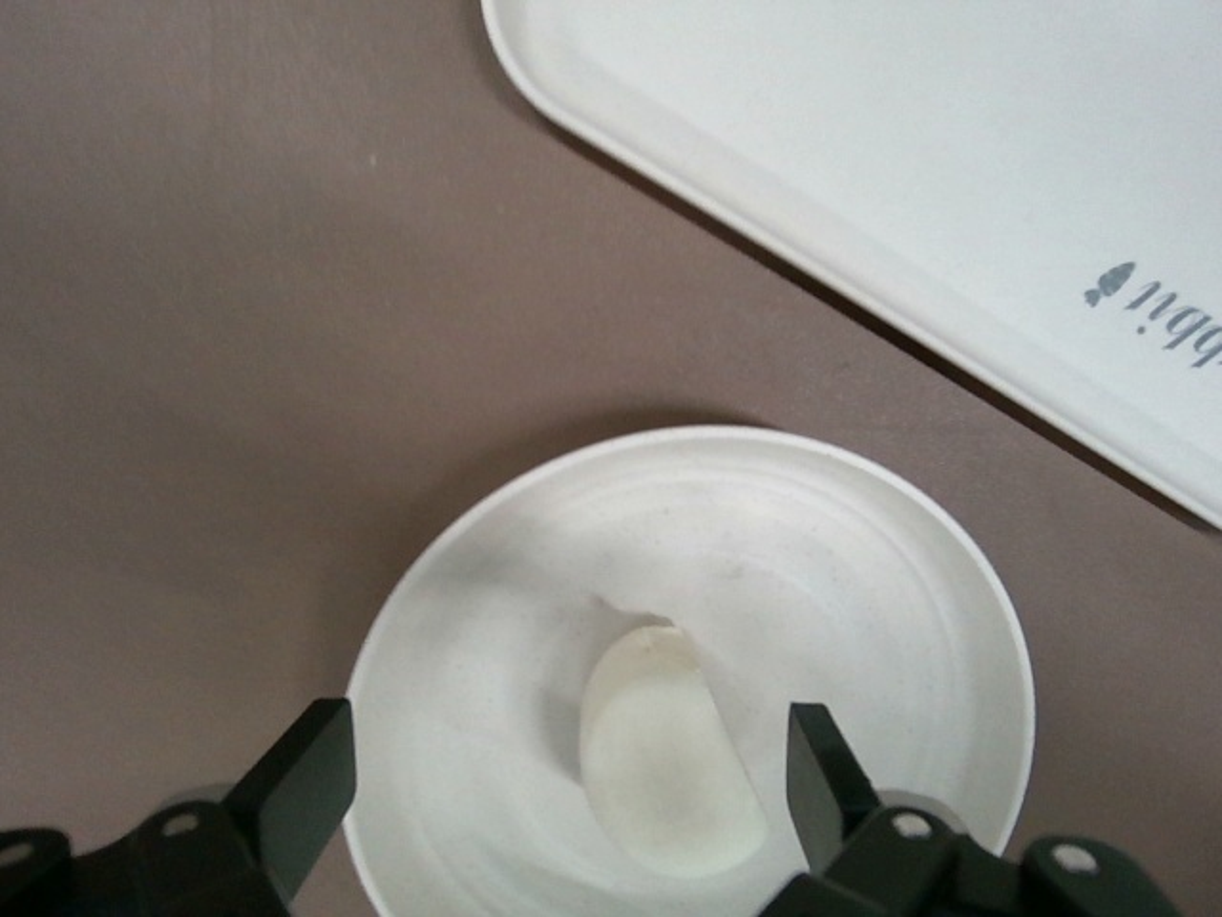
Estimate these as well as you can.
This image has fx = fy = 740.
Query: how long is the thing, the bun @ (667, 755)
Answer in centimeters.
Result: 5.9 centimeters
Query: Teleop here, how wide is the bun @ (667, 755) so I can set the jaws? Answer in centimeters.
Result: 3.7 centimeters
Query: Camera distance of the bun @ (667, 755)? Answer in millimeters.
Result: 174 millimeters
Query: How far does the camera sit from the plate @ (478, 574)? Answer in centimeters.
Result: 19.6 centimeters
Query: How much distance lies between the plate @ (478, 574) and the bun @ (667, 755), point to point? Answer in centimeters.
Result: 6.7 centimeters
